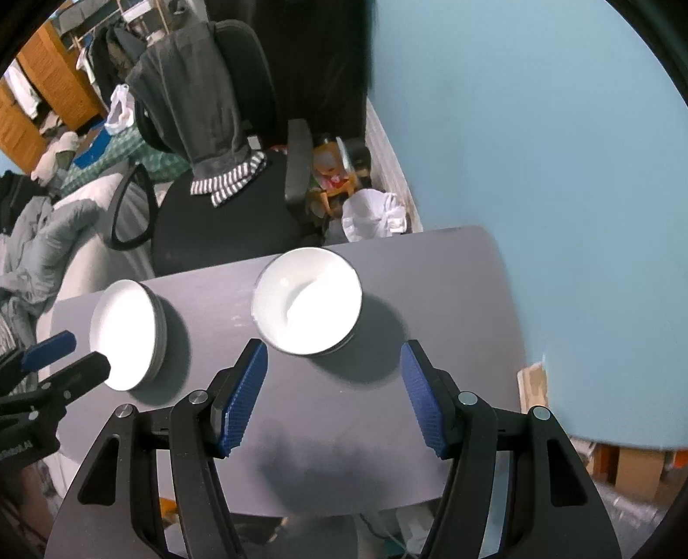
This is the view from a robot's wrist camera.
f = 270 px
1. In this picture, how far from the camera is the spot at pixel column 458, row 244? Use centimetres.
roughly 36.6cm
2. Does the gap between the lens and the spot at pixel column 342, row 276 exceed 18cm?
yes
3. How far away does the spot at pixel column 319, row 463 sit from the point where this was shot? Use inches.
roughly 11.1in
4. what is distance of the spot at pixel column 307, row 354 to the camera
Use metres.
roughly 0.236m
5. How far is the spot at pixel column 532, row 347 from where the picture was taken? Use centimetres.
roughly 29.6cm
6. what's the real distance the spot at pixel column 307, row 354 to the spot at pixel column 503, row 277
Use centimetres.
roughly 30.0cm
